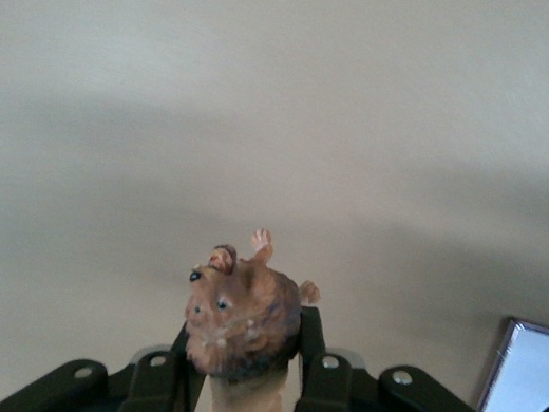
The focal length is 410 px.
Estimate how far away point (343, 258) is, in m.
0.32
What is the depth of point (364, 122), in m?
0.29
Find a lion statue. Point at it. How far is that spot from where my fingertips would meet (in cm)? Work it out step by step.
Where the fingertips would meet: at (254, 346), depth ~ 16.4 cm
Lion statue: at (245, 319), depth ~ 10.9 cm
Forward = object depth - fingertip depth = 10.9 - 16.4 = -5.5 cm
Right of the fingertips ~ 0.1 cm
Down from the fingertips ~ -2.8 cm
Total distance = sqrt(forward**2 + right**2 + down**2) = sqrt((-5.5)**2 + 0.1**2 + (-2.8)**2) = 6.2 cm
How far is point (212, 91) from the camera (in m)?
0.31
